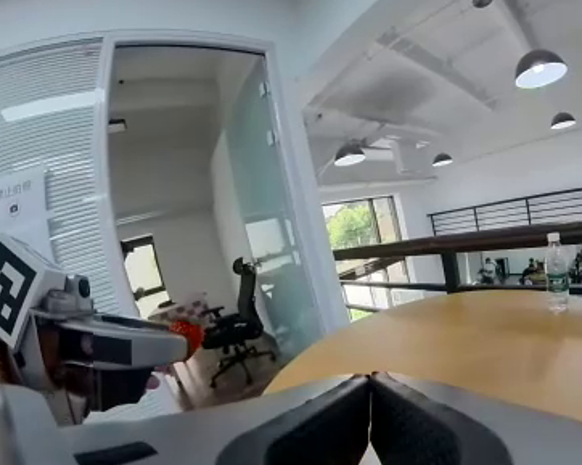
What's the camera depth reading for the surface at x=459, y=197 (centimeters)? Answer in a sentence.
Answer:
Looking through the camera, the surface at x=459, y=197 is about 563 cm away.
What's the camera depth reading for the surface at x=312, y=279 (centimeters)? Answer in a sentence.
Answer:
Looking through the camera, the surface at x=312, y=279 is about 142 cm away.
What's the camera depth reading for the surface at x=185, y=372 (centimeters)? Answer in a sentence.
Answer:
Looking through the camera, the surface at x=185, y=372 is about 262 cm away.
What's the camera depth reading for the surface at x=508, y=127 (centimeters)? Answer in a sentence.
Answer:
Looking through the camera, the surface at x=508, y=127 is about 406 cm away.
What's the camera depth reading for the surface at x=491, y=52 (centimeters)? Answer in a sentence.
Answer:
Looking through the camera, the surface at x=491, y=52 is about 270 cm away.
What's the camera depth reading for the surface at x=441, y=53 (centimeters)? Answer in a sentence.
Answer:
Looking through the camera, the surface at x=441, y=53 is about 301 cm away.
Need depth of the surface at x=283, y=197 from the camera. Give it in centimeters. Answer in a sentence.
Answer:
From the viewpoint of this photo, the surface at x=283, y=197 is 151 cm away.
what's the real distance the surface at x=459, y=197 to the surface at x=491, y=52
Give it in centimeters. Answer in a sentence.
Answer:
The direct distance between the surface at x=459, y=197 and the surface at x=491, y=52 works out to 395 cm.
